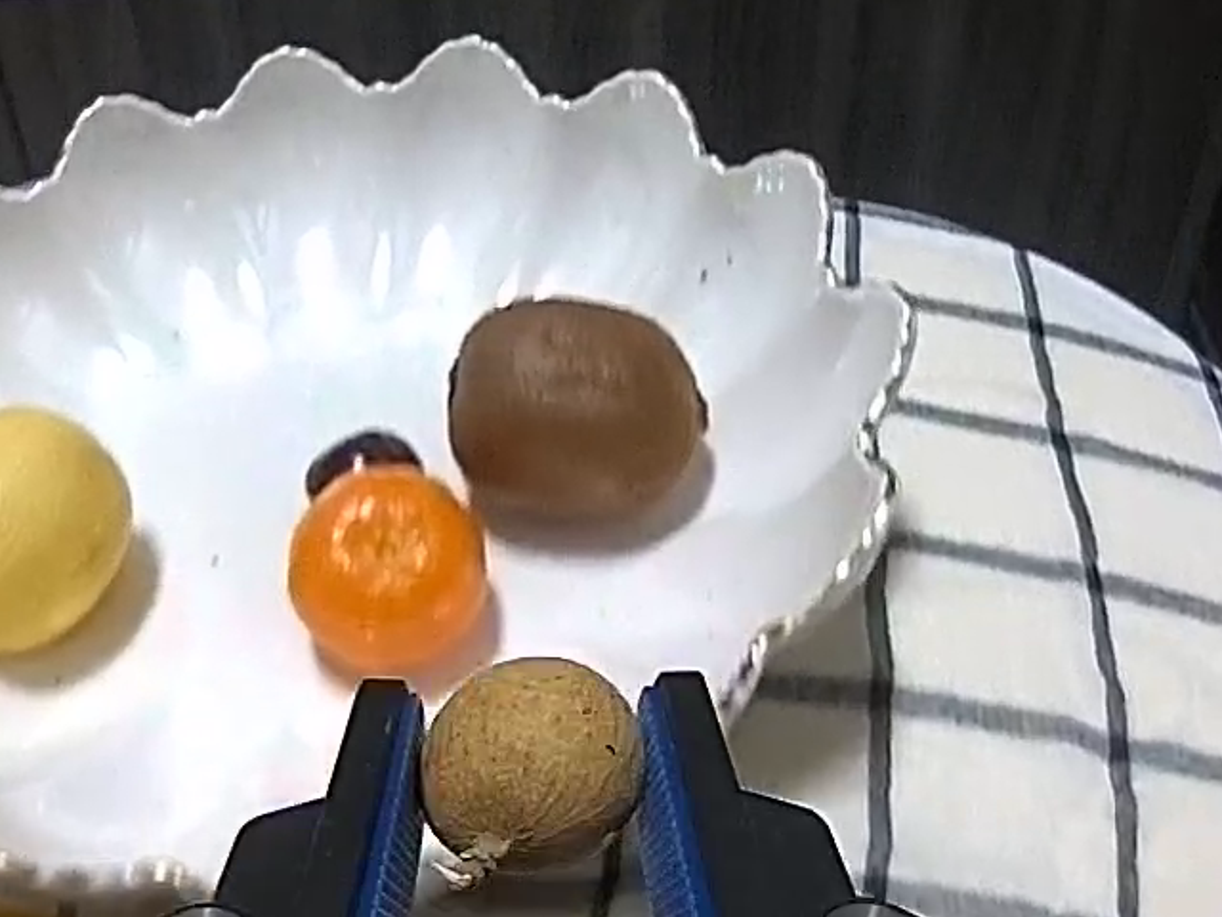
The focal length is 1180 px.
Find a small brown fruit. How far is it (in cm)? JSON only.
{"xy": [529, 765], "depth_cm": 10.6}
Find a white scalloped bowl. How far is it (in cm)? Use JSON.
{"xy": [52, 274], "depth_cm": 35.0}
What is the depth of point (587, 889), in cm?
23.8
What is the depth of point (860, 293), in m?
0.279
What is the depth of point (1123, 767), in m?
0.248
